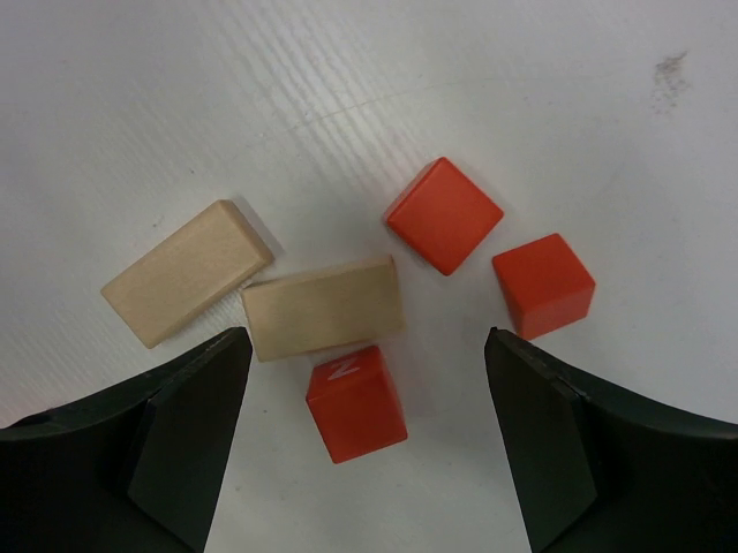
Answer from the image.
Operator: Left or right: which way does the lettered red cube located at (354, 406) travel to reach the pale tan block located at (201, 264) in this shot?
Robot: Left.
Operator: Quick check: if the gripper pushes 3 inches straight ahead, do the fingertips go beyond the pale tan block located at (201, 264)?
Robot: Yes.
